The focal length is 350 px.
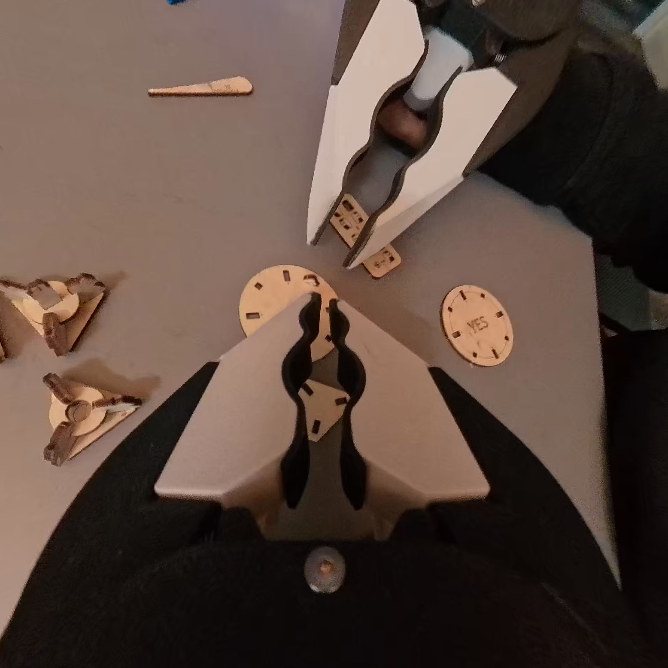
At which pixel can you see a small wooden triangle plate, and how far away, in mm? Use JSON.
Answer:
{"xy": [322, 410], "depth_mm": 162}

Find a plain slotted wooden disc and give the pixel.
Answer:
[275,305]

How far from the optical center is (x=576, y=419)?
0.221 m

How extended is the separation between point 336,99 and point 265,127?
81 mm

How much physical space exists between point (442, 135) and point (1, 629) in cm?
23.5

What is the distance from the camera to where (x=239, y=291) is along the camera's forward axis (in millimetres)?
169

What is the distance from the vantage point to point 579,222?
10.77 inches

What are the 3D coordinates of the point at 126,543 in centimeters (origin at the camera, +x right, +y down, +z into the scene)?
(-3.4, 3.4, 5.6)

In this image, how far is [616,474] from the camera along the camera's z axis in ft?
0.695

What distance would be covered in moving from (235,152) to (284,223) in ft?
0.163

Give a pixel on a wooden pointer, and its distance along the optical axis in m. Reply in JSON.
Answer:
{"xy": [204, 89], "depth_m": 0.196}

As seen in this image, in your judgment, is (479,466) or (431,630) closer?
(431,630)

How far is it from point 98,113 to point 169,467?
19.1cm

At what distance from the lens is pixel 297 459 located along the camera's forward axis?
0.230 feet

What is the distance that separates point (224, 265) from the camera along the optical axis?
0.170m

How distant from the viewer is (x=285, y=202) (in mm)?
195

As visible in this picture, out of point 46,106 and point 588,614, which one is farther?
point 46,106

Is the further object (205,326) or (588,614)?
(205,326)

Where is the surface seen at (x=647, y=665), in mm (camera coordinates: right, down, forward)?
(41, 43, 45)

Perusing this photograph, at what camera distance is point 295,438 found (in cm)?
7.5
